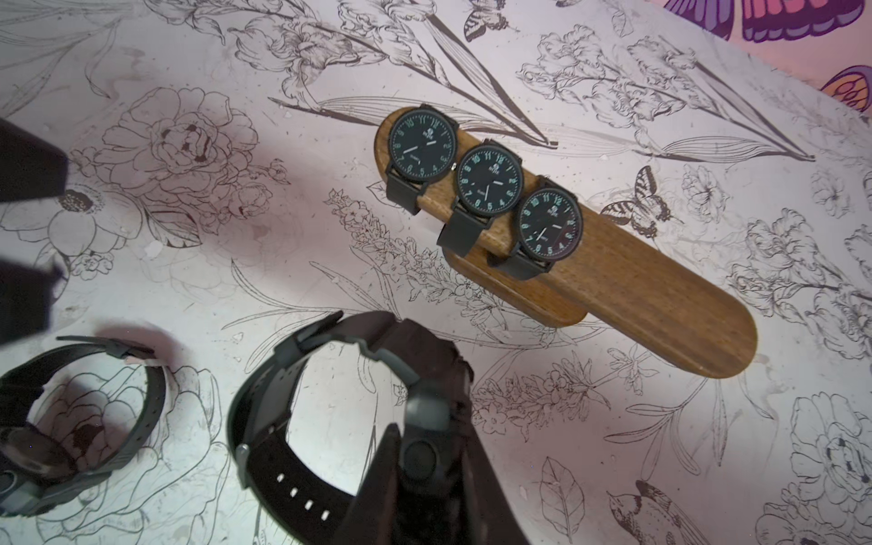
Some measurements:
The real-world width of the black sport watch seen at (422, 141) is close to 38 mm.
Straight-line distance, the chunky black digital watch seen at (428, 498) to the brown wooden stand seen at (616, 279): 160 mm.
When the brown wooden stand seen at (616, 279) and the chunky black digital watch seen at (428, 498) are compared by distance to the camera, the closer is the chunky black digital watch.
